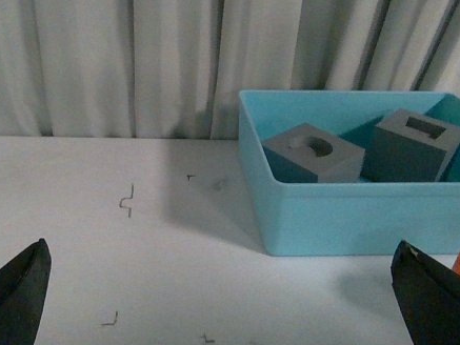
Operator: How far forward, along the gripper's axis, is the box @ (306,211) from the tips of the jaws? (Unit: centimeters)
Robot: 26.1 centimetres
Operator: For the box @ (306,211), what's the left/right correction for the gripper? (Unit: centimeters)
Robot: right: 12.5 centimetres
